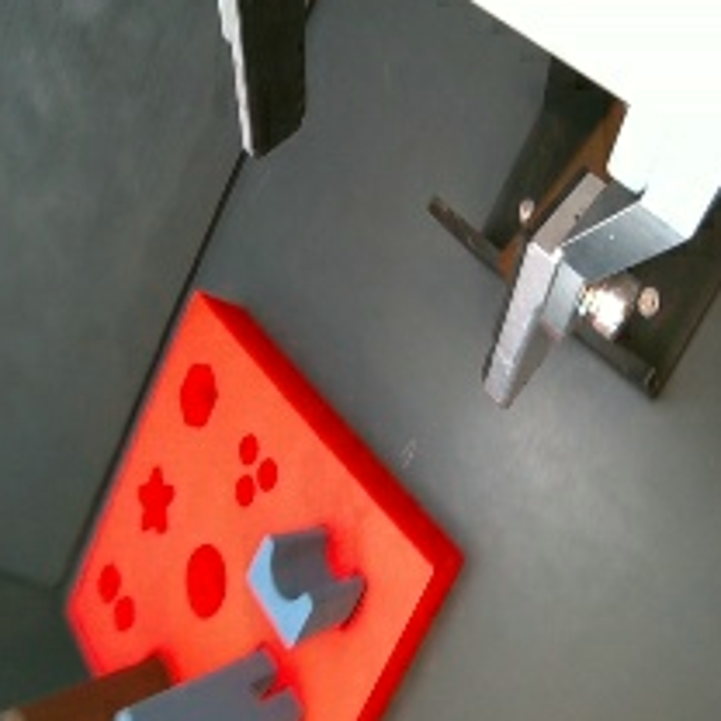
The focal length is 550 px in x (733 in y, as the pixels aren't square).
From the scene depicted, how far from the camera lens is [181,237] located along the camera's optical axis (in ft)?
1.488

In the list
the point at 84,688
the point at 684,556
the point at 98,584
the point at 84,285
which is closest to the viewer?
the point at 684,556

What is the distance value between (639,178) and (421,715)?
305 mm

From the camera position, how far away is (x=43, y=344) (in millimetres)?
456

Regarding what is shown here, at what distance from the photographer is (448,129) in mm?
360

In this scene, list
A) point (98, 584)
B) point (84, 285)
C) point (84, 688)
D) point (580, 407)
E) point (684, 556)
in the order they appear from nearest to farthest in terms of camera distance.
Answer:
point (684, 556)
point (580, 407)
point (84, 688)
point (98, 584)
point (84, 285)

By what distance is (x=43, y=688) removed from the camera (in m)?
0.456

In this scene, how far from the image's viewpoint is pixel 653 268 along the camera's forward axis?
28.6cm

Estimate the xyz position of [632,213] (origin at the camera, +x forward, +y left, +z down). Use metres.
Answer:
(0.091, -0.045, -0.018)

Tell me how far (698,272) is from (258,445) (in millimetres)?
268

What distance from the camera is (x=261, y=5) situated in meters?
0.138

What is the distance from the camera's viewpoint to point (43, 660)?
47.0cm

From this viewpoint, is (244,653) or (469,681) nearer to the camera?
(469,681)

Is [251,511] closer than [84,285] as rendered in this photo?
Yes

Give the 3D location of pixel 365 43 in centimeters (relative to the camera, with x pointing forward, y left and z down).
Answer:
(40.0, -0.4, -17.8)

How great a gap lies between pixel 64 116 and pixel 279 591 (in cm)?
32.9

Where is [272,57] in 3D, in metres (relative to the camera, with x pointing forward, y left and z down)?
(0.148, 0.025, -0.063)

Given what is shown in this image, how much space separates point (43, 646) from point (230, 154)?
368 millimetres

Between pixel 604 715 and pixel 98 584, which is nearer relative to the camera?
pixel 604 715

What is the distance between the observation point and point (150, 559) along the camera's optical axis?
394 mm

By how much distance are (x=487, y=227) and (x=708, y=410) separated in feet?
0.454

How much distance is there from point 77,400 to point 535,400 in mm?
387

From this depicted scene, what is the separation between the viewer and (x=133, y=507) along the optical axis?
0.408 m
